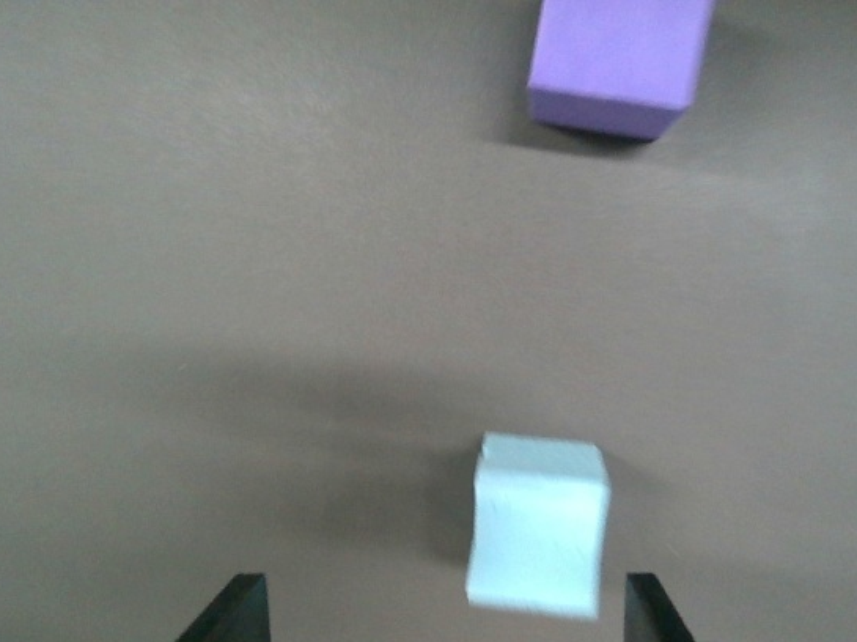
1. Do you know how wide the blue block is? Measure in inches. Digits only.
2
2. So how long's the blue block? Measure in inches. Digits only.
3
